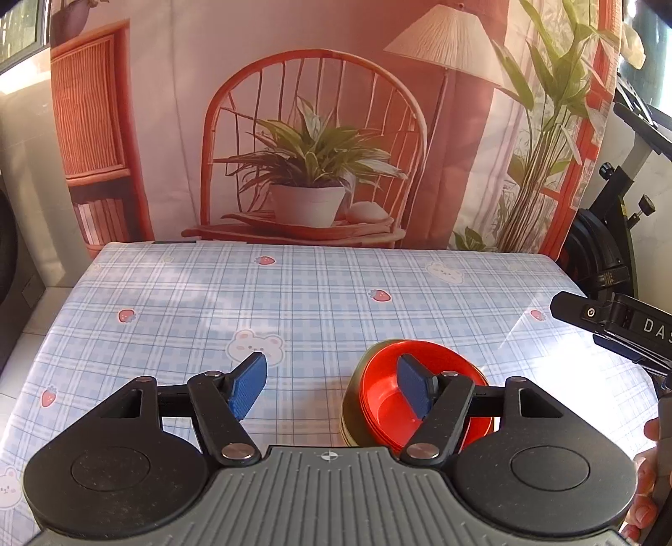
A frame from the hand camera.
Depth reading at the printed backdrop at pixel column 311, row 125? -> 49.1 cm.
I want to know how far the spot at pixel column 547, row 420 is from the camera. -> 6.1 cm.
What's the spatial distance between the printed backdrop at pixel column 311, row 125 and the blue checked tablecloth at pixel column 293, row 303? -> 30.6 cm.
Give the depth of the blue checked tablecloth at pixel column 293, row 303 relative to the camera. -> 41.8 cm.
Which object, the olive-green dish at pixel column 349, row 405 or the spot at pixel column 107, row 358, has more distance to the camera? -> The spot at pixel column 107, row 358.
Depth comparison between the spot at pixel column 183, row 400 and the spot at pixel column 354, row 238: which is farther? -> The spot at pixel column 354, row 238.
